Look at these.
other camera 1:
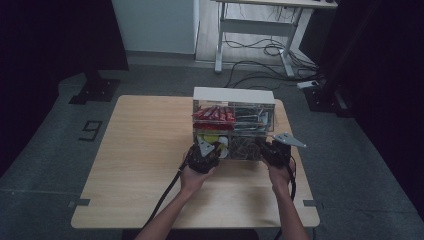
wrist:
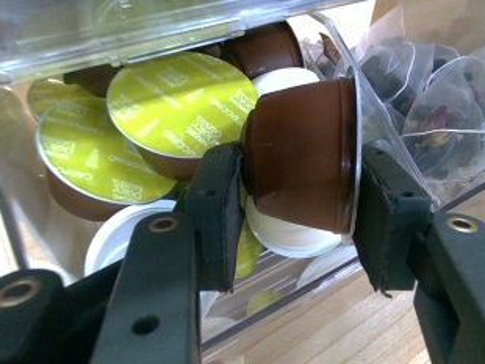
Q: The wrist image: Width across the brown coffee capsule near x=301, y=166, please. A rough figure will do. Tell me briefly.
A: The true width of the brown coffee capsule near x=301, y=166 is 3 centimeters.
